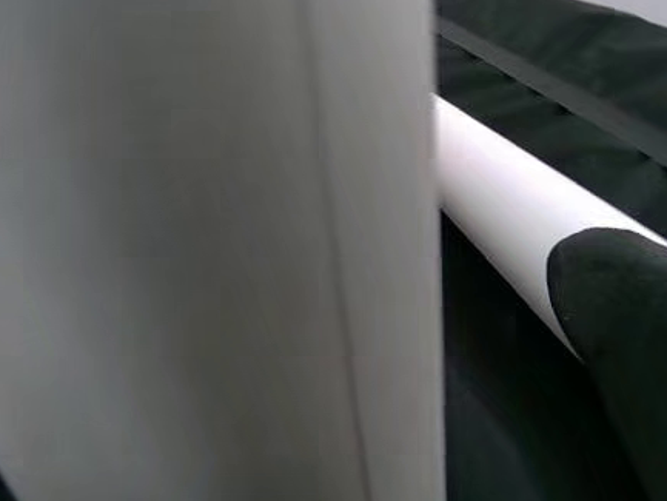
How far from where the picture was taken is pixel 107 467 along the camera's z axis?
0.231 feet

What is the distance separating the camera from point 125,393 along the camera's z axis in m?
0.068

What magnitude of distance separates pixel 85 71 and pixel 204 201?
0.017 metres

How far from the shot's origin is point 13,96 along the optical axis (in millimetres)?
60

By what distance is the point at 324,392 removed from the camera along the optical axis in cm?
7.1

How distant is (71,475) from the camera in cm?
7.0

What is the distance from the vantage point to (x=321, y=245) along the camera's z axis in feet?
0.216

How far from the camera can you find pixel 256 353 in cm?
6.8

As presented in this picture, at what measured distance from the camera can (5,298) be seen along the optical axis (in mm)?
67

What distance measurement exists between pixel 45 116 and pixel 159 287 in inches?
0.81

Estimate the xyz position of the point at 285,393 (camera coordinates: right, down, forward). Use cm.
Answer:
(-0.5, 1.6, 7.0)

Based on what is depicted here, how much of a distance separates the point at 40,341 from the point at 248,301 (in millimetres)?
23

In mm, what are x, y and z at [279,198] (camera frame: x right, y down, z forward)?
(-5, -5, 62)

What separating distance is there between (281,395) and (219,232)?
0.79 inches

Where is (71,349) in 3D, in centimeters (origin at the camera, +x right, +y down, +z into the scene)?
(-2.8, 1.1, 6.7)

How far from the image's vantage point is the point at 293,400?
7.0 centimetres
